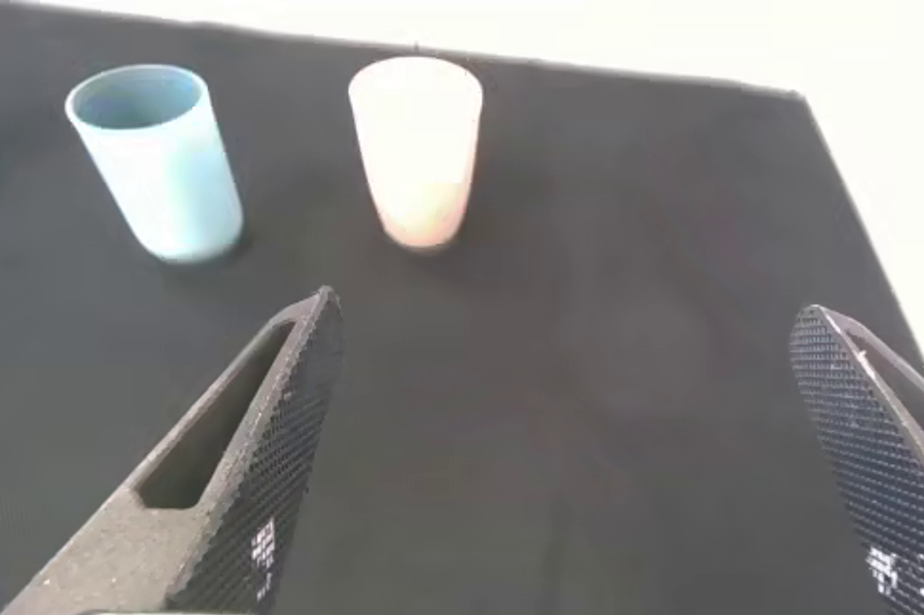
1. Find the true width of the green cup at <157, 157>. In mm, please.
69 millimeters.
2. Check the length of the green cup at <157, 157>. In mm, please.
118 millimeters.
3. What's the depth of the green cup at <157, 157> in this frame, in mm?
341 millimeters.
